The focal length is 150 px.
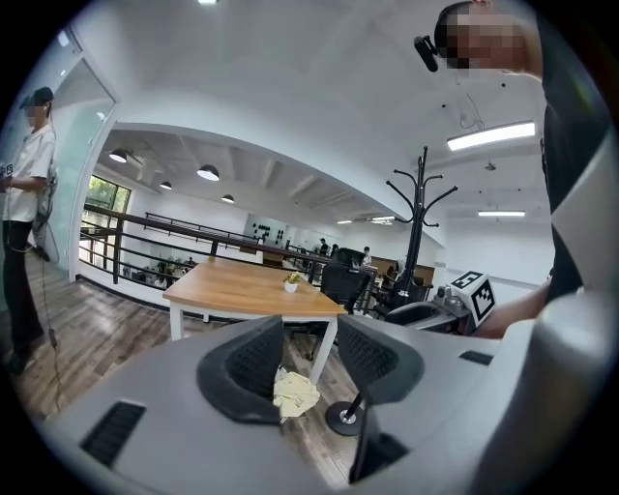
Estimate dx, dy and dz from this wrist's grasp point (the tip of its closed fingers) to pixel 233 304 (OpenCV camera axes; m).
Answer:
(-0.361, 0.218, 0.507)

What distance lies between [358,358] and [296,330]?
183.8 cm

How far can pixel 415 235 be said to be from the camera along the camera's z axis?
0.639 meters

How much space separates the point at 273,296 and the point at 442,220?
5249 millimetres

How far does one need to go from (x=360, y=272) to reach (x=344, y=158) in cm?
173.1

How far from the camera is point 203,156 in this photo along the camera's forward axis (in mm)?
3976

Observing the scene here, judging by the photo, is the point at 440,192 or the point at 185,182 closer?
the point at 440,192

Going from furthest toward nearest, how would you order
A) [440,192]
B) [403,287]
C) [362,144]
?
[440,192] → [362,144] → [403,287]

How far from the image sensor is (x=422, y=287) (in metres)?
1.993

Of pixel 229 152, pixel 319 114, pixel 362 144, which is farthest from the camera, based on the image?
pixel 229 152

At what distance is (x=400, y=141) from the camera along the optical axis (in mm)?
2226

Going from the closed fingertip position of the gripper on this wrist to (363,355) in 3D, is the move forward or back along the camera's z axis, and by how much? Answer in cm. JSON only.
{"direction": "back", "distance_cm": 4.0}

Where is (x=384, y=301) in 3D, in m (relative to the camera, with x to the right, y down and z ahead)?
(1.415, 1.023, 2.459)

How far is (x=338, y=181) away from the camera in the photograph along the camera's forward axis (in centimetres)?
198.6

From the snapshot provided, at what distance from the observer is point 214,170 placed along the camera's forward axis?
2576 mm

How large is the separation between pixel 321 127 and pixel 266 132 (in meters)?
0.851

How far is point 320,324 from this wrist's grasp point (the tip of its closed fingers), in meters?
1.405

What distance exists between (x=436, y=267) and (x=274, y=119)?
5820mm

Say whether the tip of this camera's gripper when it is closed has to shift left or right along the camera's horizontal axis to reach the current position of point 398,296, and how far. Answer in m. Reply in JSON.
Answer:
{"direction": "right", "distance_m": 0.442}

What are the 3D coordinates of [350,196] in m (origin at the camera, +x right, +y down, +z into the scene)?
(1.610, -1.924, 5.335)

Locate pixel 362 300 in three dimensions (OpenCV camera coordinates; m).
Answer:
(1.019, 1.025, 2.598)

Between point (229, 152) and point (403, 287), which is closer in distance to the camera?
point (403, 287)

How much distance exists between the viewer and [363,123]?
2061 millimetres

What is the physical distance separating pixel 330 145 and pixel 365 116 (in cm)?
109.5

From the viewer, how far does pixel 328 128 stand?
1837mm

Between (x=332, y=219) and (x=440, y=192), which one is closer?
(x=440, y=192)

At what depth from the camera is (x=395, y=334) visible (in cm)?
6.2
